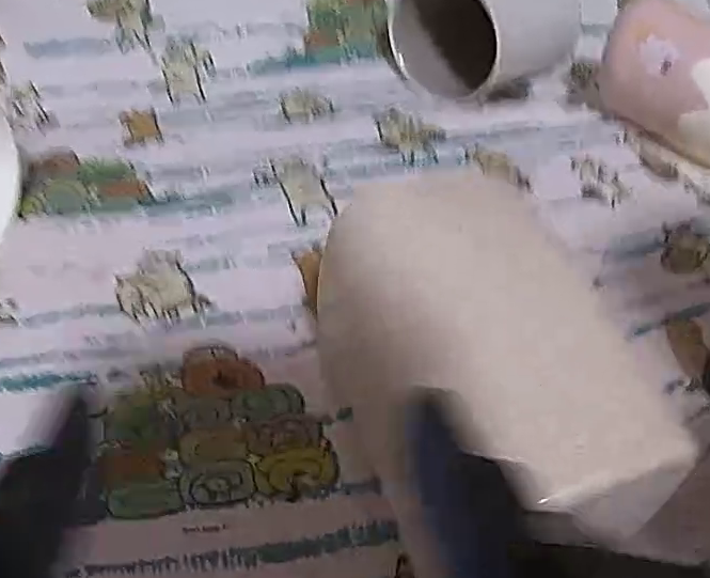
<question>closest to cam between point (x=364, y=519) and point (x=151, y=123)?
(A) point (x=364, y=519) (B) point (x=151, y=123)</question>
<answer>A</answer>
<question>Point (x=105, y=239) — depth?
(A) 21.0 in (B) 10.4 in (C) 42.6 in (D) 5.1 in</question>
<answer>B</answer>
<question>Quick one: depth of point (x=631, y=40)?
(A) 13.4 in (B) 26.3 in (C) 6.8 in</question>
<answer>A</answer>
<question>Which is nearer in depth, point (x=444, y=400) or point (x=146, y=11)?
(A) point (x=444, y=400) (B) point (x=146, y=11)</question>
<answer>A</answer>
<question>What depth does the camera see point (x=405, y=227) at?
(A) 6.9 in (B) 11.8 in</question>
<answer>A</answer>
